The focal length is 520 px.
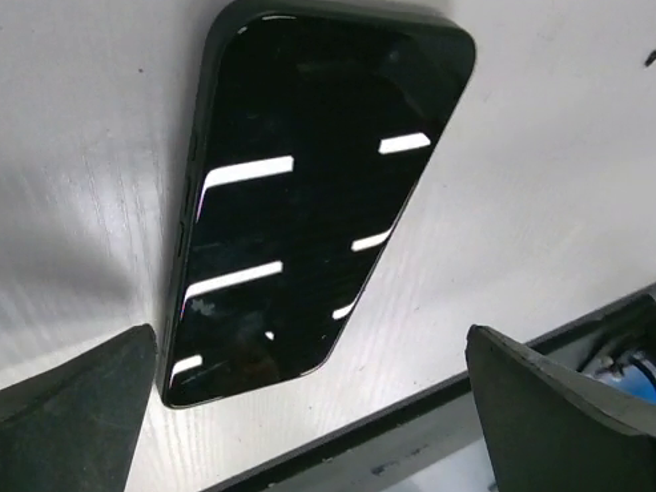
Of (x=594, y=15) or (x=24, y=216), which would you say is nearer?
(x=24, y=216)

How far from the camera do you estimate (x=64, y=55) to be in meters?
0.10

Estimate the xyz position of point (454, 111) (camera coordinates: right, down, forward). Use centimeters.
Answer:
(3.5, -3.7, 14.6)

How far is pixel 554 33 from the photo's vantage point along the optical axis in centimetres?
16.0

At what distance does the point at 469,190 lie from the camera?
0.20 m

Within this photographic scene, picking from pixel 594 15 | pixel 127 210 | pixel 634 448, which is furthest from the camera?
pixel 594 15

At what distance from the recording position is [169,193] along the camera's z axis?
0.13 metres

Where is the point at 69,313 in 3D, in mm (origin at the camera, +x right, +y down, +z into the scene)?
(-70, 18, 139)

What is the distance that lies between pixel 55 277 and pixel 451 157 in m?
0.13

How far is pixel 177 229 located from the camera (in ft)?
0.45

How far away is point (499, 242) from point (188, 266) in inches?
6.06

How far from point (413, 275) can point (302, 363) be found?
0.193ft

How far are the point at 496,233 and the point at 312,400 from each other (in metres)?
0.12

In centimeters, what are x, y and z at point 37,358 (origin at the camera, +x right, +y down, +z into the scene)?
(-8.3, 3.2, 14.4)

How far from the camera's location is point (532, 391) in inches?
4.02

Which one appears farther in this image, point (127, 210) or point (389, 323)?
point (389, 323)

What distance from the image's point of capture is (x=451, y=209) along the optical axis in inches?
7.84

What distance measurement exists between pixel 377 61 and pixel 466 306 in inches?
6.94

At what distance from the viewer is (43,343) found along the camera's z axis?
142mm

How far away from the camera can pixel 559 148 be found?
208 mm

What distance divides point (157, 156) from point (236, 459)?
0.19 meters

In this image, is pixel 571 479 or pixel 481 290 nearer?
pixel 571 479

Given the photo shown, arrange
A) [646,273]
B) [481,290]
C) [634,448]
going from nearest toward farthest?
[634,448], [481,290], [646,273]
